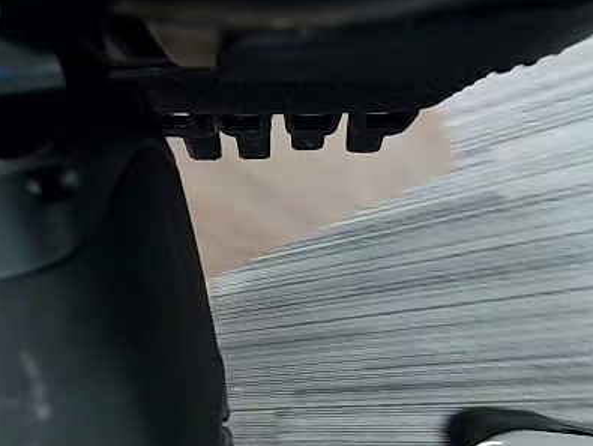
### From the surface at (326, 439), how far is the surface at (539, 11), in inches?
24.9 in

### Could you figure out which of the surface at (539, 11) and the surface at (326, 439) is farther away?
The surface at (326, 439)

### Estimate the camera's range to the surface at (383, 230). Report lengths in inches.
25.2 in

### Could you work out the distance between the surface at (240, 391) and the surface at (383, 230), in inches?
12.8 in

### How far back from the lens is the surface at (240, 391), in inches?
26.9 in

